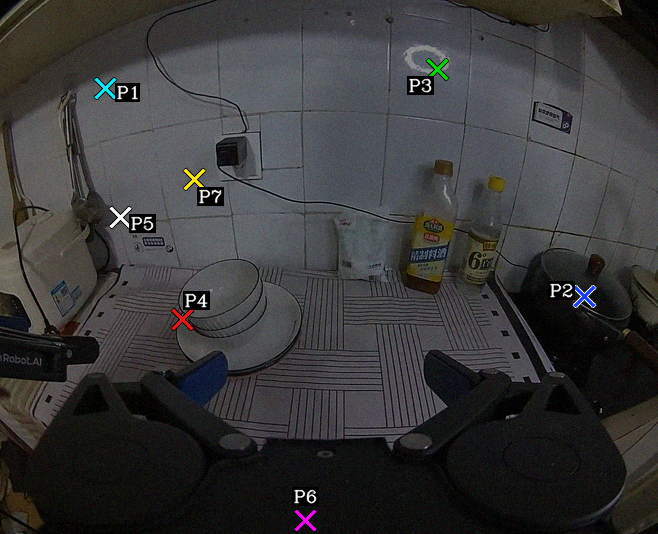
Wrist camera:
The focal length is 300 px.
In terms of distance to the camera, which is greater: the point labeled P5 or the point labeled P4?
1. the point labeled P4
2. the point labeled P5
2. the point labeled P5
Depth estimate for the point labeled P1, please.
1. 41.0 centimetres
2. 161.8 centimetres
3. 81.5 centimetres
1. 41.0 centimetres
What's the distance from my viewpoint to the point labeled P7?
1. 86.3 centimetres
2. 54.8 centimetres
2. 54.8 centimetres
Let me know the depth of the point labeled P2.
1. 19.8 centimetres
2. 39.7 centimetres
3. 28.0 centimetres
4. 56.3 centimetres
2. 39.7 centimetres
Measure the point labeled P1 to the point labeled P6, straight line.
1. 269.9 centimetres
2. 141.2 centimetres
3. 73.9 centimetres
3. 73.9 centimetres
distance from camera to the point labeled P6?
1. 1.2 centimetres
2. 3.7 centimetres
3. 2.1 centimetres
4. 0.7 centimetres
2. 3.7 centimetres
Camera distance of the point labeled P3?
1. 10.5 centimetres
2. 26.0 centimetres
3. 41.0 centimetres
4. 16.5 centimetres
3. 41.0 centimetres
